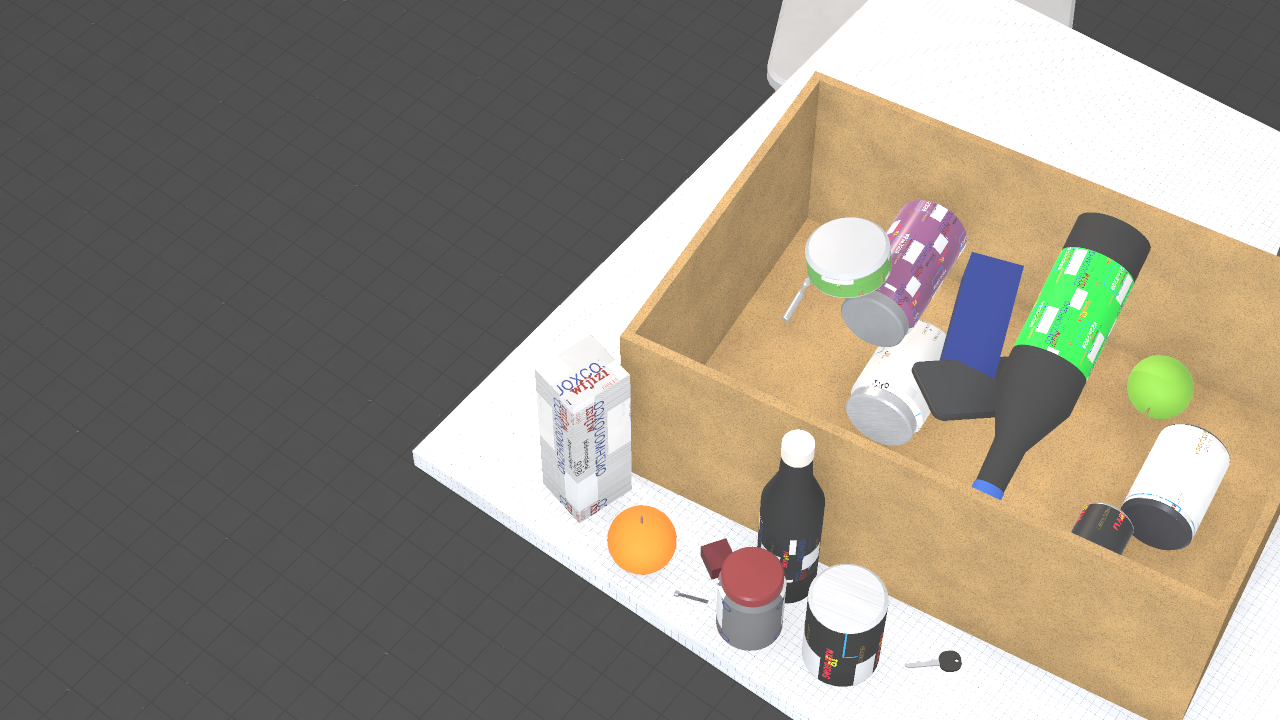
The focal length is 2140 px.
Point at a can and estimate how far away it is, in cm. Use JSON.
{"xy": [848, 257], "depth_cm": 211.6}
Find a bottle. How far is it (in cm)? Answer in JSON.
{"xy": [794, 514], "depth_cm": 196.4}
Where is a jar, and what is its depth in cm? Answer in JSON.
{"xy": [911, 275], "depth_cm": 214.5}
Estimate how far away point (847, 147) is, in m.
2.255
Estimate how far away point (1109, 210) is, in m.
2.118
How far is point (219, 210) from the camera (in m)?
3.630
